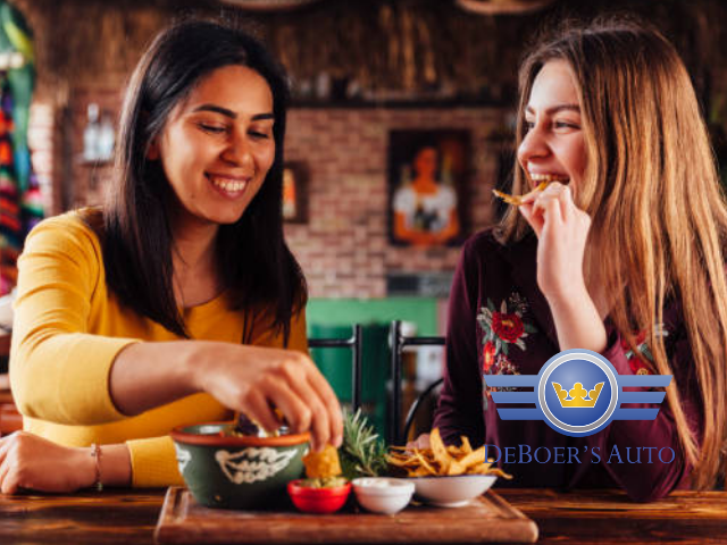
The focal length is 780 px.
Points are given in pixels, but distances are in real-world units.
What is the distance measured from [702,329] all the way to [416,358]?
2.74m

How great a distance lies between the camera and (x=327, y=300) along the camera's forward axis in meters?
5.08

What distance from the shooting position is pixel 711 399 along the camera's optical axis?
111 cm

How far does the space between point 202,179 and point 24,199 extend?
263cm

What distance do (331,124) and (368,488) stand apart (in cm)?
454

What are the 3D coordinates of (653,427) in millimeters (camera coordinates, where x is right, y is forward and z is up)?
(397, 1070, -212)

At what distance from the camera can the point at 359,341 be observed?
156cm

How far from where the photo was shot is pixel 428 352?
394cm

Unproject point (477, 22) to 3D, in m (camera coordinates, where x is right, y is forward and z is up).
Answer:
(0.65, 4.47, 1.43)

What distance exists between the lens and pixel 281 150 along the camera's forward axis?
1390 millimetres

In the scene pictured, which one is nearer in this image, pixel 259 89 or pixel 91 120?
pixel 259 89

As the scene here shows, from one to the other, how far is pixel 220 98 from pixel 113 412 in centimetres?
59

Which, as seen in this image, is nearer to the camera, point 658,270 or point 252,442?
point 252,442

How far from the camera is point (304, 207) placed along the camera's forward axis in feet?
17.0

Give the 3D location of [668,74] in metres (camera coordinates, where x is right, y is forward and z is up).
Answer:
(0.46, 1.17, 0.30)

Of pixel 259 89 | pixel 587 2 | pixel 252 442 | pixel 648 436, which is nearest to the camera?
pixel 252 442

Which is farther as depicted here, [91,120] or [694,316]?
[91,120]

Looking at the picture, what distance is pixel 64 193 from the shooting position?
5119mm

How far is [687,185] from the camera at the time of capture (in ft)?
3.89

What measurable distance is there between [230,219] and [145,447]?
38 cm

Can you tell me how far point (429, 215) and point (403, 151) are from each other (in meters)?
0.45

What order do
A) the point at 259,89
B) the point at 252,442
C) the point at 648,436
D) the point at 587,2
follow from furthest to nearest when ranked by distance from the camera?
the point at 587,2
the point at 259,89
the point at 648,436
the point at 252,442

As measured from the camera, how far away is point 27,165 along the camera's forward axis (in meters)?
3.57
